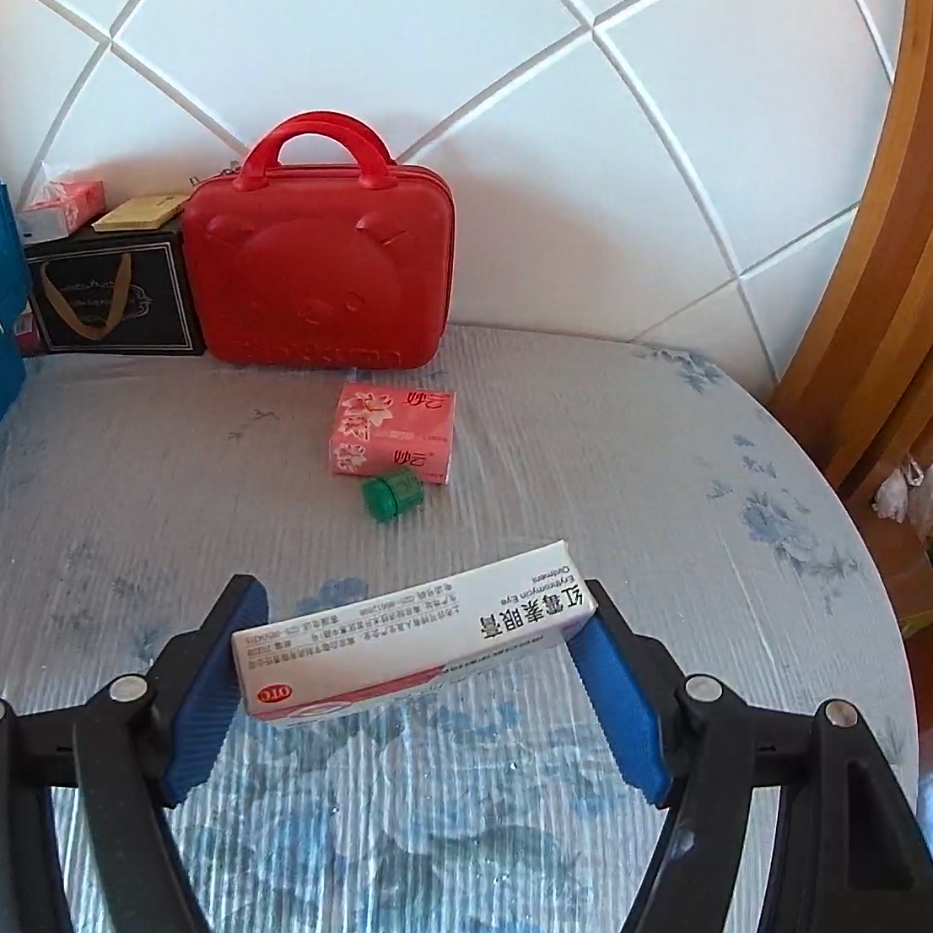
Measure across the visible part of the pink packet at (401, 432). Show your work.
Real span ≈ 11.3 cm
Edge pixels: (333, 426), (452, 437)
Span in the image = √((452 - 333)² + (437 - 426)²) = 120 px
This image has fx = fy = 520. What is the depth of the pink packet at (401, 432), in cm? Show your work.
Distance from the camera = focal length × real span / span in the image = 520 × 11.3 / 120 = 49.0 cm
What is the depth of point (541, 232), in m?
0.628
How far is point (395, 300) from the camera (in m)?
0.531
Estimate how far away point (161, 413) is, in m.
0.568
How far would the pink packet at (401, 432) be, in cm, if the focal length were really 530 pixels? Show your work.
Distance from the camera = focal length × real span / span in the image = 530 × 11.3 / 120 = 49.9 cm
